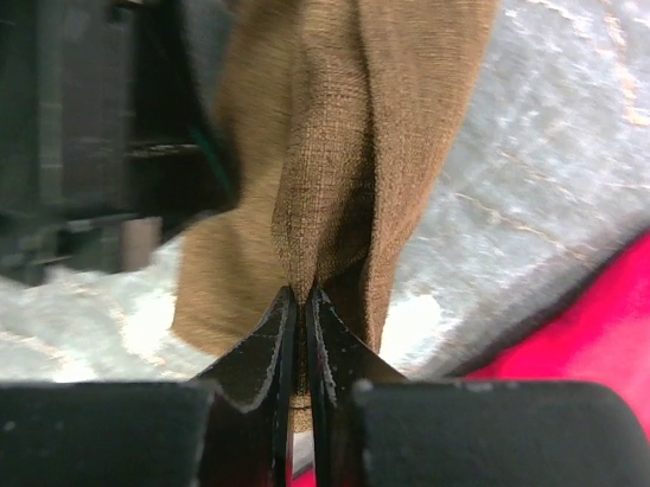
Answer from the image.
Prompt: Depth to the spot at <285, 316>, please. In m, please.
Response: About 0.115 metres.

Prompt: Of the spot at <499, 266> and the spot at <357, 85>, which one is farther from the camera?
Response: The spot at <499, 266>.

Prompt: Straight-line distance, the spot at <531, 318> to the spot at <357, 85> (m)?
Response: About 0.150 metres.

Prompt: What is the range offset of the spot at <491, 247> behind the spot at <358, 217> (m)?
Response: About 0.066 metres.

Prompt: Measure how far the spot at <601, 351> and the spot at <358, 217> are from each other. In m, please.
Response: About 0.130 metres.

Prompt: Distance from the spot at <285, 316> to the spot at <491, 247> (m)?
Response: About 0.125 metres.

